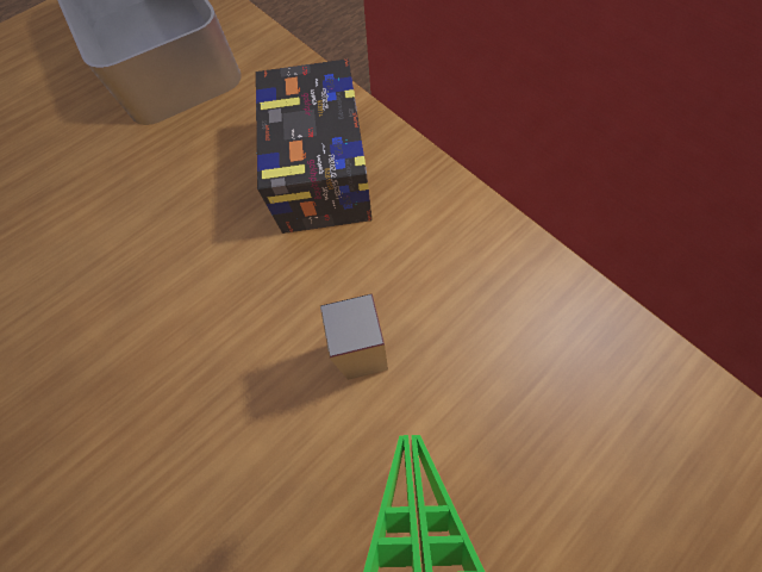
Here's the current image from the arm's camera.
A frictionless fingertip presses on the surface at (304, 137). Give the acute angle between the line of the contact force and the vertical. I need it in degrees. 0
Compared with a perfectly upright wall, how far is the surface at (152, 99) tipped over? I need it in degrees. 0
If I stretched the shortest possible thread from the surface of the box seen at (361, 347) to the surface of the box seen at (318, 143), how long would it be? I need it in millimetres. 97
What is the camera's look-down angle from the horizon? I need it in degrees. 68
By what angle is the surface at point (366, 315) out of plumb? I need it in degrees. 90
